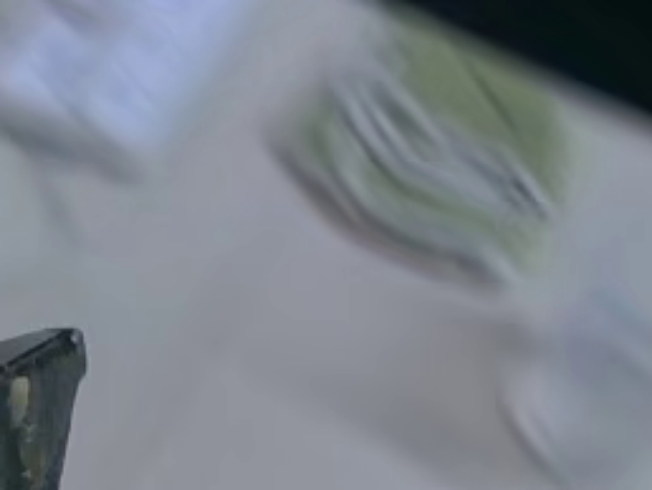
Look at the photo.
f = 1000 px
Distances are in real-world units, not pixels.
point (542,152)–point (205,367) distance: 24 centimeters
depth to point (188,443): 40 centimeters
point (74,268) camera range: 43 centimeters
Euclidean distance point (542,200) to point (597,443): 14 centimeters
